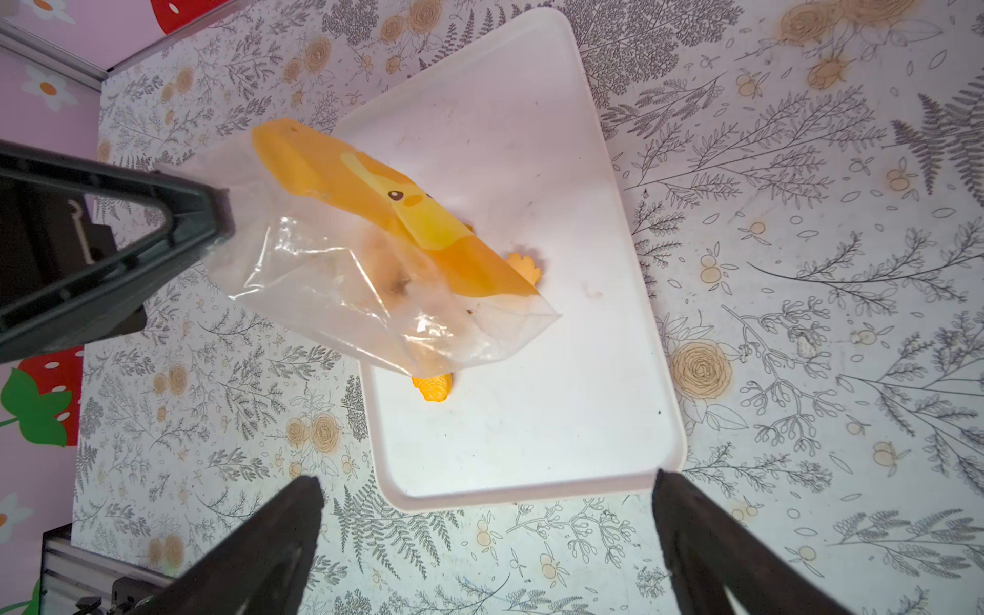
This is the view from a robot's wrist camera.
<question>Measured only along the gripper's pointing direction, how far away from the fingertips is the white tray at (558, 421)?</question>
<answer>Roughly 15.0cm.</answer>
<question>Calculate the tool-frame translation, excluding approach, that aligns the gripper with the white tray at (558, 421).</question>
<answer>Move the gripper 5.8cm right and 12.1cm down.</answer>
